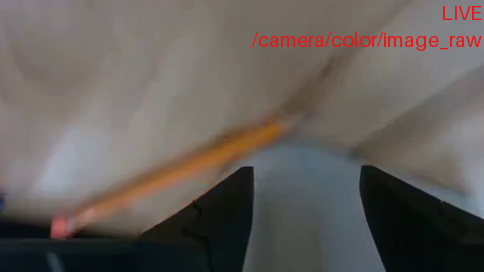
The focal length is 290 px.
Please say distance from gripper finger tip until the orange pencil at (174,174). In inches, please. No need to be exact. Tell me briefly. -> 3 inches.
